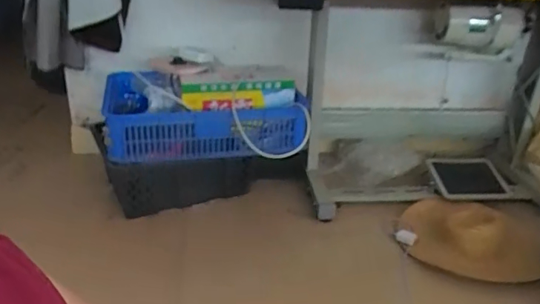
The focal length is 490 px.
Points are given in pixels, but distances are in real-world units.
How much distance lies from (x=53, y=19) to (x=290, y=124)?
69.4 cm

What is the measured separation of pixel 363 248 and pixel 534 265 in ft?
1.486

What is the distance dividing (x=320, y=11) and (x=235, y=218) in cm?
67.4

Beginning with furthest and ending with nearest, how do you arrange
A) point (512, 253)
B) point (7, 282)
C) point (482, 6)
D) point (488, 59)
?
point (488, 59), point (482, 6), point (512, 253), point (7, 282)

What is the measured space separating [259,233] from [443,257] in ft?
1.788

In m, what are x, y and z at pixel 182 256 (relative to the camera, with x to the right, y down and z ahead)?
(-0.282, 0.334, 1.557)

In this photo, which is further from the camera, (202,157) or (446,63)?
(446,63)

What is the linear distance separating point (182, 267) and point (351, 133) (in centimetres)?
82.0

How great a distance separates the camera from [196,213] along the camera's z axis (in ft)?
5.003

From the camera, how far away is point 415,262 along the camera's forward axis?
54.72 inches

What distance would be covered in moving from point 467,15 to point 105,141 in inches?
44.66

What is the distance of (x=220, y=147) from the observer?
4.453ft

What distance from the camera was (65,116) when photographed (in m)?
1.713

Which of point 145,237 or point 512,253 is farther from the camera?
point 145,237

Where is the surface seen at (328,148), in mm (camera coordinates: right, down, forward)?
(226, -13, 1883)

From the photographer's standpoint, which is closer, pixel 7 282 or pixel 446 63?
pixel 7 282

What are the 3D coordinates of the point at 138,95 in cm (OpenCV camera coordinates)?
(-40.3, -17.4, 148.7)

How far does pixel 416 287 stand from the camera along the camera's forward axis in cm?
137.9

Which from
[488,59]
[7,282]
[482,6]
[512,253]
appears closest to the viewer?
[7,282]

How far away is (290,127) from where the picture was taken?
142.5 centimetres

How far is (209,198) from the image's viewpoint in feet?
4.978

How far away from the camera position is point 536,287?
126.1cm

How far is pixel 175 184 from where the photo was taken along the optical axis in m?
1.420
